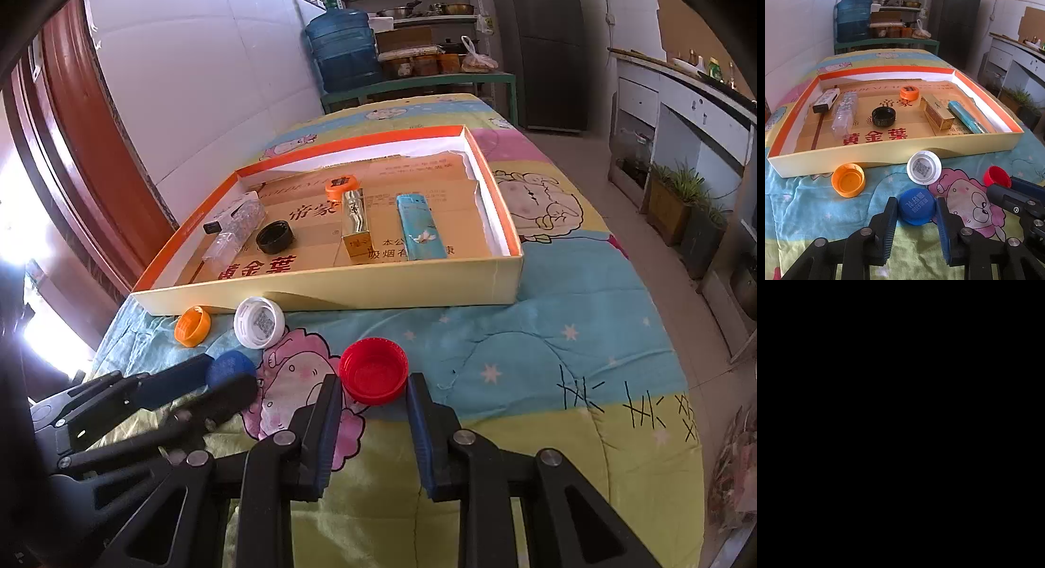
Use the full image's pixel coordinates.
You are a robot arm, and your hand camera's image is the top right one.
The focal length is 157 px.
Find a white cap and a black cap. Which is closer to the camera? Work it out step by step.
White cap: at (924, 170), depth ≈ 14.4 cm
Black cap: at (884, 117), depth ≈ 18.9 cm
Compare the depths: 14.4 < 18.9
Answer: white cap
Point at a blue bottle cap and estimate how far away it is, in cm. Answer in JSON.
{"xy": [917, 206], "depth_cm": 11.8}
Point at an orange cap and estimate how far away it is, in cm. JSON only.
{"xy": [909, 92], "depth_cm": 22.4}
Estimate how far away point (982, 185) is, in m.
0.150
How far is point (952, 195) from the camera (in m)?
0.138
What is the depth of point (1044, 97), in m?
1.005
